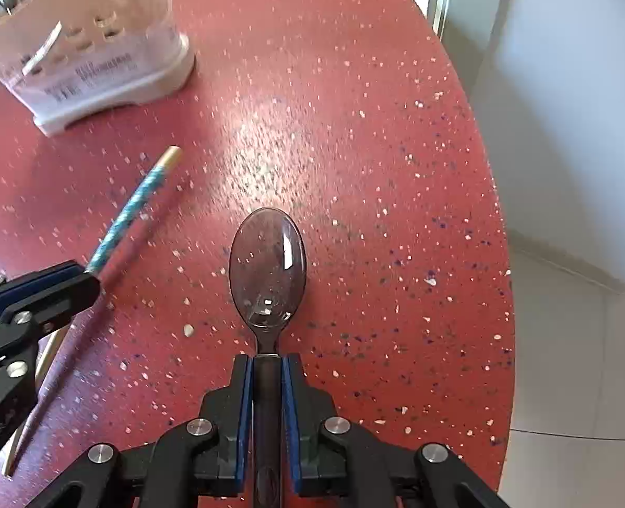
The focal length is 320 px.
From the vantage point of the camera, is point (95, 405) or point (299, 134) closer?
point (95, 405)

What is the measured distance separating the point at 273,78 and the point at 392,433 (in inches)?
8.52

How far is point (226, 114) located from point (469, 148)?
0.147 meters

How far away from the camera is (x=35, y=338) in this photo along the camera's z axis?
8.1 cm

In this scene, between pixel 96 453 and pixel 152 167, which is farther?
pixel 152 167

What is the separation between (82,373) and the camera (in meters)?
0.122

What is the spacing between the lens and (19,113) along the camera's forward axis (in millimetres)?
232

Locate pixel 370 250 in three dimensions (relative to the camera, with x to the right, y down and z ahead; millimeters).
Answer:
(26, -2, 144)

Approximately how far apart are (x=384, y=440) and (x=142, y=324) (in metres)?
0.119

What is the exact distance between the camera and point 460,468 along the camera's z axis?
0.059 m

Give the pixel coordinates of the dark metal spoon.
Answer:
(268, 262)

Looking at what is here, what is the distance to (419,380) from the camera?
0.397 ft

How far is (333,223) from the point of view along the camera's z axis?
15.0 centimetres

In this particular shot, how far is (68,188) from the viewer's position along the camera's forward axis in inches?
6.66

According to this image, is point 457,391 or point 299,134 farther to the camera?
point 299,134

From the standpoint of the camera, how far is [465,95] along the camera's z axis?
0.611ft

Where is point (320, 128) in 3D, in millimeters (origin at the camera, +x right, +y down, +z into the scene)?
(6, -71, 174)

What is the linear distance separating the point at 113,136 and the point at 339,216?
0.552ft
